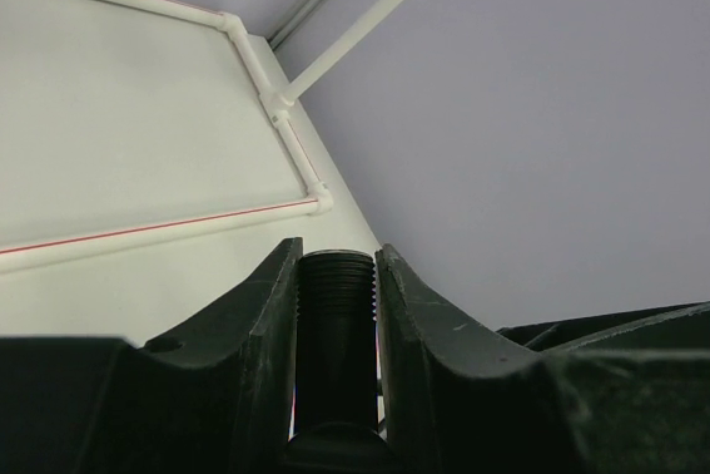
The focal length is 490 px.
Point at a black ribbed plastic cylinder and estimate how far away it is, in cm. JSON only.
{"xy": [334, 374], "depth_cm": 12.3}
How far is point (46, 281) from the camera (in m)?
0.452
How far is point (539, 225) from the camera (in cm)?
78.0
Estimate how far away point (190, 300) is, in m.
0.552
